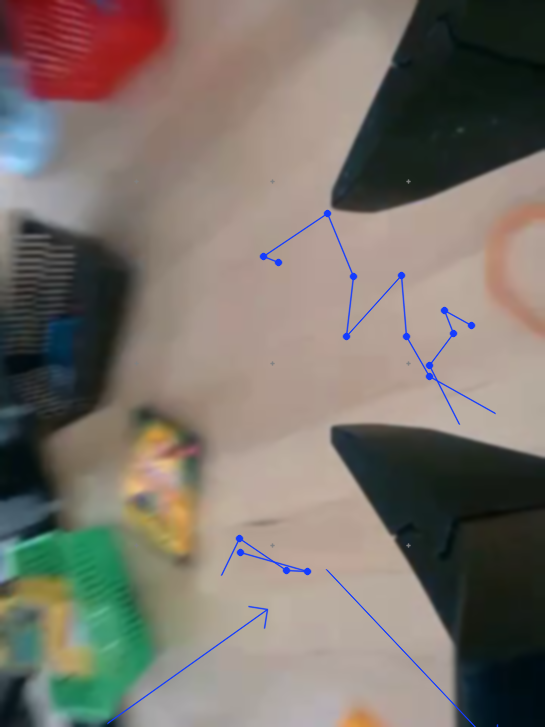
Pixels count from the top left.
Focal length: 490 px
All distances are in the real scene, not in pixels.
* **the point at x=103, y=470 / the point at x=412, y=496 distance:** 42.9 cm
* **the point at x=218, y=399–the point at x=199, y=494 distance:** 8.0 cm
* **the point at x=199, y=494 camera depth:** 37.3 cm
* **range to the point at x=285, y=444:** 31.6 cm
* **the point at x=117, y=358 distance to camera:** 41.5 cm
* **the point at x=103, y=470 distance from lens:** 45.1 cm
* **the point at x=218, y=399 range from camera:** 34.8 cm
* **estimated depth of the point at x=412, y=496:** 6.8 cm
